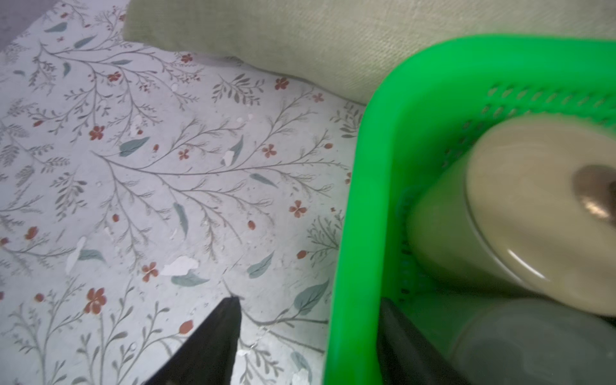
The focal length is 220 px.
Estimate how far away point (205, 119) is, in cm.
22.9
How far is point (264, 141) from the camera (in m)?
0.21
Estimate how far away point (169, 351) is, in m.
0.16
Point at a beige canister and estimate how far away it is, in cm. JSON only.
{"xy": [533, 226], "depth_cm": 8.2}
